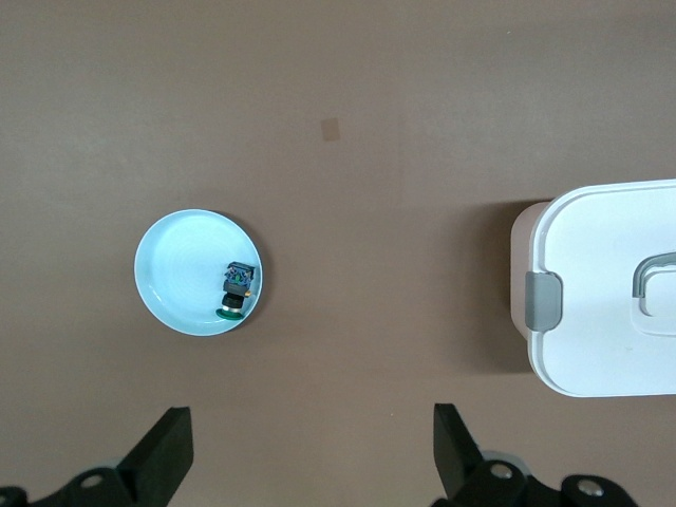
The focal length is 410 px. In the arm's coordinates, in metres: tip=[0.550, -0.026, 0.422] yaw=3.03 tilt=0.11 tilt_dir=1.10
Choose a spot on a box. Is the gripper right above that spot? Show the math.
Box: at (607, 295)
Where the gripper would land: (345, 245)
Gap right in the picture ≈ 0.285 m
Gap up in the picture ≈ -0.033 m
Picture right, in the arm's axes = (cos(yaw), sin(yaw)) = (cos(3.03), sin(3.03)) = (-0.994, 0.111)
Picture up, in the arm's axes = (-sin(yaw), cos(yaw)) = (-0.111, -0.994)
Move = gap right × picture right + gap up × picture up = 0.285 × (-0.994, 0.111) + (-0.033) × (-0.111, -0.994) = (-0.280, 0.064) m
Goal = tip + move = (0.550, -0.026) + (-0.280, 0.064) = (0.270, 0.038) m
Distance to move = √((-0.280)² + 0.064²) = 0.287 m
Lined up (within 0.02 m)? 0.287 ≥ 0.02, so no
